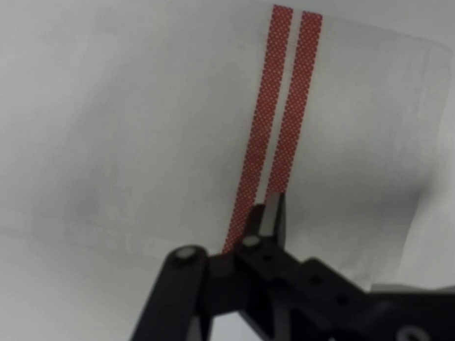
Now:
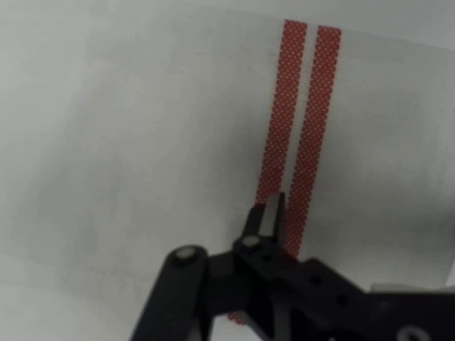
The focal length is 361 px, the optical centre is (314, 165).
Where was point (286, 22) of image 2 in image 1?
[275, 7]
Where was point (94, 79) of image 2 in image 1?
[100, 53]
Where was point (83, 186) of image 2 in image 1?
[87, 150]
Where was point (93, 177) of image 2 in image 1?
[97, 142]
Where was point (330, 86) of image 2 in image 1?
[313, 66]
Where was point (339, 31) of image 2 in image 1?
[320, 16]
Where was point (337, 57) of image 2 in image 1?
[319, 41]
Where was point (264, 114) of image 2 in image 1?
[254, 89]
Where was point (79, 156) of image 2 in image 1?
[84, 122]
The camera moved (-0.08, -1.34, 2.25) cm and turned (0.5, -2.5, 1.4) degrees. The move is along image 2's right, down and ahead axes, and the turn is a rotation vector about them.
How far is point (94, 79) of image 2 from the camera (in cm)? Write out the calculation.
Match in image 1: (100, 53)
Lens distortion: small
With the camera's turn undone = (100, 53) rotated by (-0.5, 2.5, -1.4) degrees = (119, 64)
Parallax in x = 119 - 94 = 25 px
Pixels from centre = 119 - 314 = -195 px
Depth = (focal length × move right - pixels from centre × move ahead) / parallax = (361 × (-0.08) - (-195) × 2.25) / 25 = (-28.88 - (-438.75)) / 25 = 409.87 / 25 = 16.4 cm
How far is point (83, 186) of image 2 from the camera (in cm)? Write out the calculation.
Match in image 1: (87, 150)
Lens distortion: small
With the camera's turn undone = (87, 150) rotated by (-0.5, 2.5, -1.4) degrees = (108, 159)
Parallax in y = 159 - 186 = -27 px
Pixels from centre = 159 - 165 = -6 px
Depth = (focal length × move down - pixels from centre × move ahead) / parallax = (361 × (-1.34) - (-6) × 2.25) / (-27) = (-483.74 - (-13.5)) / (-27) = -470.24 / (-27) = 17.4 cm
